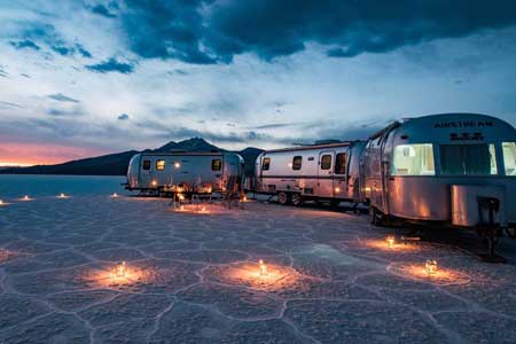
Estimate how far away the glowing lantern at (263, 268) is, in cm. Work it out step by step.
Edges: (261, 259), (261, 276)
Actual size: about 28.4 cm
Size in the image = 276 - 259 = 17 px
Focal length: about 300 px
Depth = focal length * actual size / size in the image = 300 * 28.4 / 17 = 501.2 cm
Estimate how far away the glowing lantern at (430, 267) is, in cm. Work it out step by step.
Edges: (430, 259), (430, 275)
Actual size: about 28.2 cm
Size in the image = 275 - 259 = 16 px
Depth = focal length * actual size / size in the image = 300 * 28.2 / 16 = 528.8 cm
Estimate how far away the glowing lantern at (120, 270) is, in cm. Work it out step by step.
Edges: (123, 261), (123, 277)
Actual size: about 25.8 cm
Size in the image = 277 - 261 = 16 px
Depth = focal length * actual size / size in the image = 300 * 25.8 / 16 = 483.8 cm
